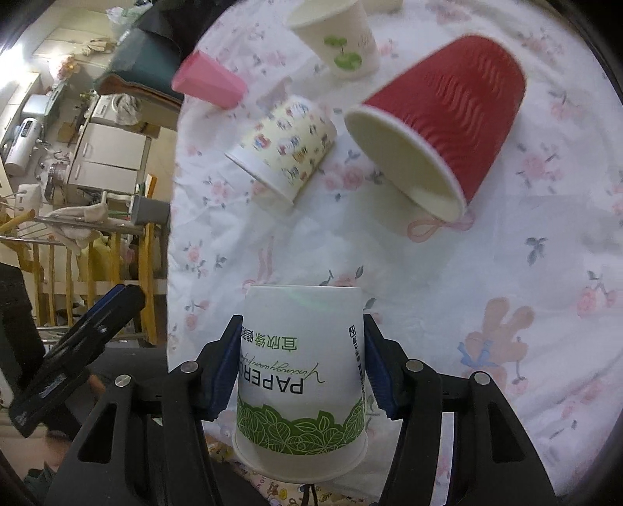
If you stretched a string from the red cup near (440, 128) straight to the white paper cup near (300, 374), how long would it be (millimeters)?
around 110 millimetres
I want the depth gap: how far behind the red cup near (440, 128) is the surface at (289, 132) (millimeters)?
around 73 millimetres
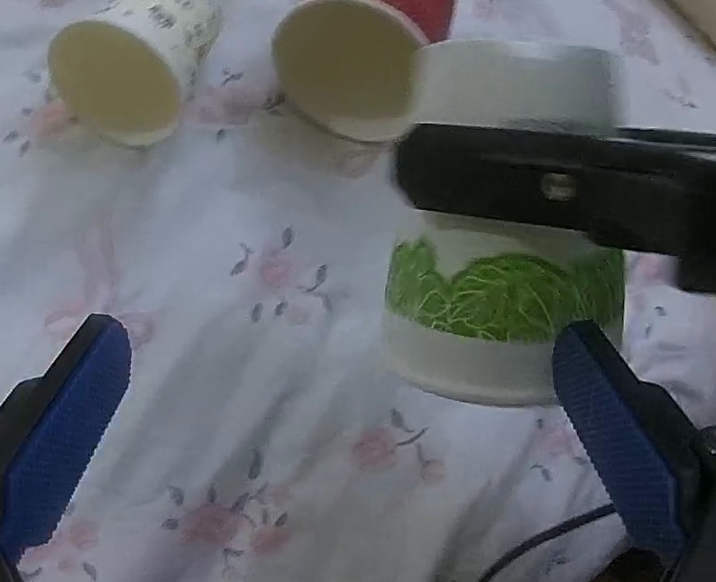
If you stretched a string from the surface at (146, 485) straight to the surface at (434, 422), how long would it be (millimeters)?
around 129 millimetres
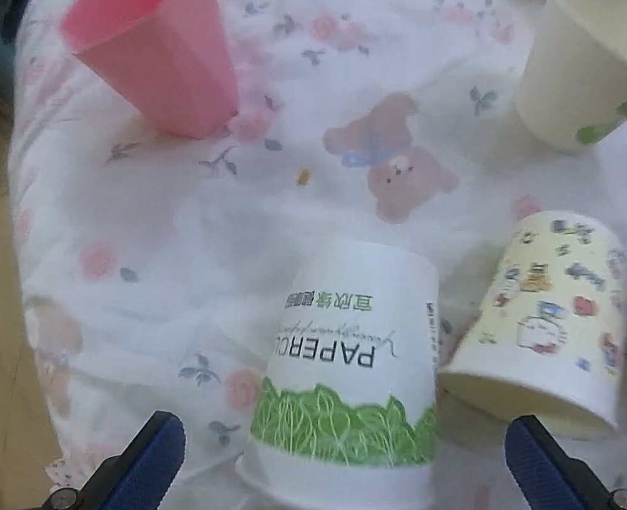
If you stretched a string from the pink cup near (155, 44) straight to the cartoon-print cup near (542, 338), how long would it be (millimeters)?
around 164 millimetres
